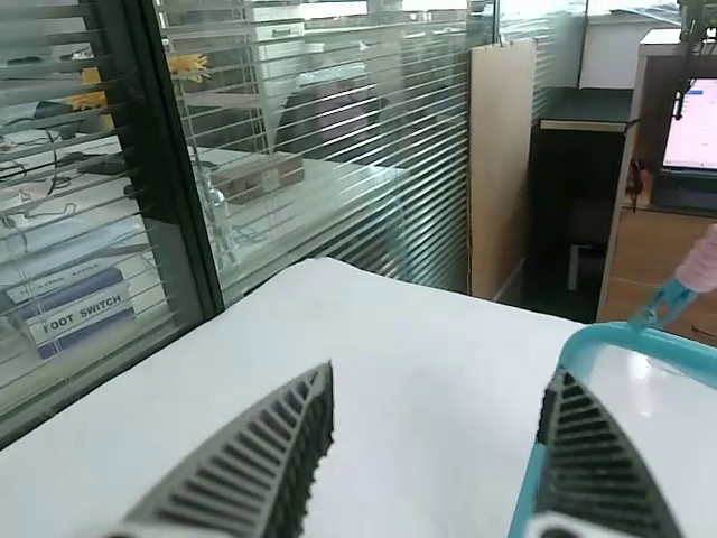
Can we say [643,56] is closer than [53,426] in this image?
No

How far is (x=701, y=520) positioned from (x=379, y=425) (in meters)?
0.249

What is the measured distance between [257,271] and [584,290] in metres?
1.496

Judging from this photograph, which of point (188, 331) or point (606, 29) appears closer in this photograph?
point (188, 331)

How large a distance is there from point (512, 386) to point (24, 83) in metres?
0.531

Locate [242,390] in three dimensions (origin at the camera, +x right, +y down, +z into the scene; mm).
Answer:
(-118, 121, 507)

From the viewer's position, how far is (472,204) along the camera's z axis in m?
1.204

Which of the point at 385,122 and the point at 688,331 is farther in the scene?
the point at 688,331

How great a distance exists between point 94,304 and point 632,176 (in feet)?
3.603

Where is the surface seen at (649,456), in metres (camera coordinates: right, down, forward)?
(0.232, 0.150, 0.408)

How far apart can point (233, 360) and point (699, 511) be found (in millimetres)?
435

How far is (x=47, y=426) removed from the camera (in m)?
0.479

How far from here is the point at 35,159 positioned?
1.576ft

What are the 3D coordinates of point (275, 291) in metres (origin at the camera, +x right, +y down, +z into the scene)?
(-0.115, 0.030, 0.682)

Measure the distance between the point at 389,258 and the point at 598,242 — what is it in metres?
1.099

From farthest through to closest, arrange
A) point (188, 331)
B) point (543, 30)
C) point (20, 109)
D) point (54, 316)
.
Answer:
point (543, 30) → point (188, 331) → point (54, 316) → point (20, 109)

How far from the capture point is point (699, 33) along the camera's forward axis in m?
0.938

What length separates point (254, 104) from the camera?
66.2 centimetres

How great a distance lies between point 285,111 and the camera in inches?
27.97

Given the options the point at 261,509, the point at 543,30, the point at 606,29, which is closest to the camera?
the point at 261,509

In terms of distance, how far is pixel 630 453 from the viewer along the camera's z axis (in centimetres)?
9.0

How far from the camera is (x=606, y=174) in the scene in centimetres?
165.7

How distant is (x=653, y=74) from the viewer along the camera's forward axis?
104.3 cm
